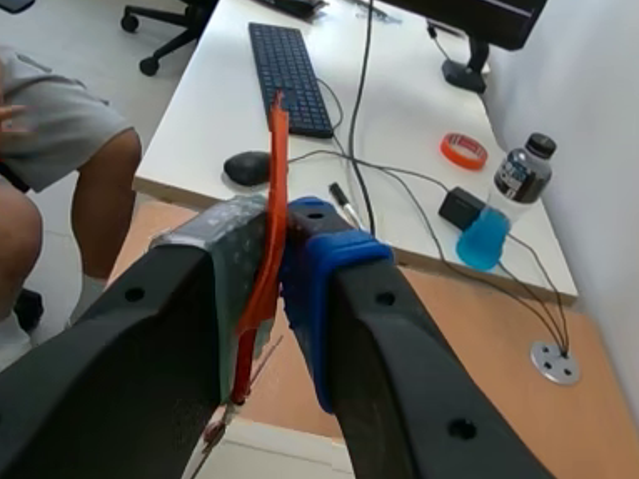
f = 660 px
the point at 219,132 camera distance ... 102 centimetres.
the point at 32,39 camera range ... 231 centimetres.
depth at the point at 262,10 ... 143 centimetres.
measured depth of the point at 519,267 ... 99 centimetres.
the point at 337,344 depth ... 10 centimetres.
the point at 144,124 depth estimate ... 213 centimetres.
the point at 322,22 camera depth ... 147 centimetres.
